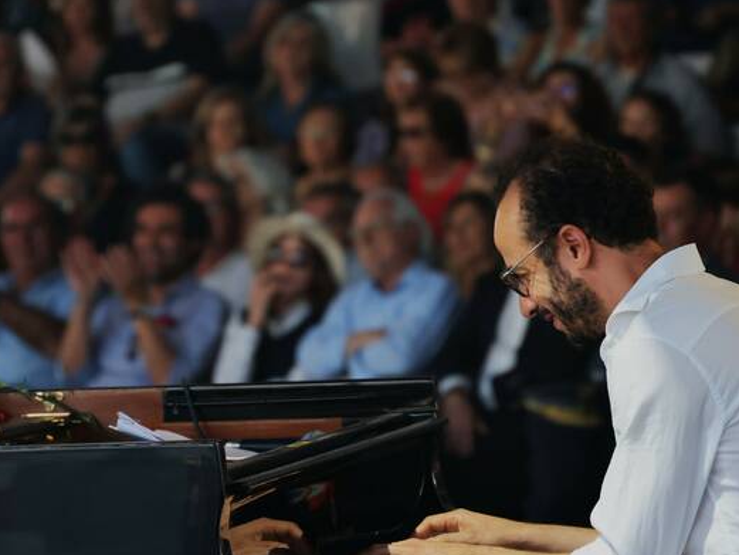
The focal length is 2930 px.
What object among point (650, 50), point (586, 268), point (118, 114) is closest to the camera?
point (586, 268)

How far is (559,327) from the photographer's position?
4.60 metres

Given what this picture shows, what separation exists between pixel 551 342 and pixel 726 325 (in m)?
6.78

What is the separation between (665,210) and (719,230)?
0.71 feet

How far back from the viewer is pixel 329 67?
516 inches

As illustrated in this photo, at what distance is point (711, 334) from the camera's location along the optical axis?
4.14m

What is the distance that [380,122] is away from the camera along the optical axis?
12782 mm

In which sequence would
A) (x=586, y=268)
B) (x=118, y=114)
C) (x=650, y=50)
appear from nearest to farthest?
(x=586, y=268) < (x=650, y=50) < (x=118, y=114)

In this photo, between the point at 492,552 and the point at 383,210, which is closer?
the point at 492,552

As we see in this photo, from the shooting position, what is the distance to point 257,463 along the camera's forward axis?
4.74 m

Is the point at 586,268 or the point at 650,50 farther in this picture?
the point at 650,50

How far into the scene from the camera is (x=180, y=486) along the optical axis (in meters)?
4.46

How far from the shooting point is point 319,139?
12.9 meters

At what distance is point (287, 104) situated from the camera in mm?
13214

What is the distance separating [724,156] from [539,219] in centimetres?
693

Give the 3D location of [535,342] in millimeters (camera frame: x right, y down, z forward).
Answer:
(628, 247, 11104)

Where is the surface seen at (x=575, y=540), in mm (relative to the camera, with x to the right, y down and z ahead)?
(346, 442, 4940)

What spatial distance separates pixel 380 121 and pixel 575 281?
8.34 m

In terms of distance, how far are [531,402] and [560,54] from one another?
183cm

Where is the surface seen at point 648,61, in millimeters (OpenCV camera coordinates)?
(1116, -861, 11739)

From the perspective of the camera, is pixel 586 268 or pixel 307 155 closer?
pixel 586 268

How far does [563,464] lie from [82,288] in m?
3.65

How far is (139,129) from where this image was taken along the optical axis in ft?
45.5
